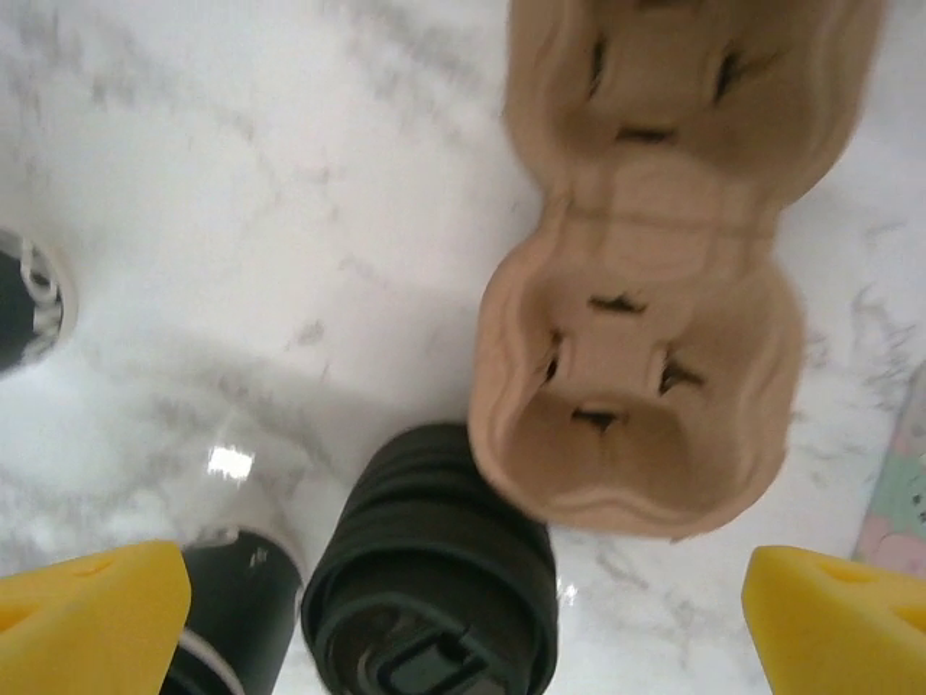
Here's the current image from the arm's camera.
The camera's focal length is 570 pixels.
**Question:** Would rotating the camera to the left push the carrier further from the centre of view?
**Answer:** Yes.

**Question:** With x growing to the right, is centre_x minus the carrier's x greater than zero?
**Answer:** No.

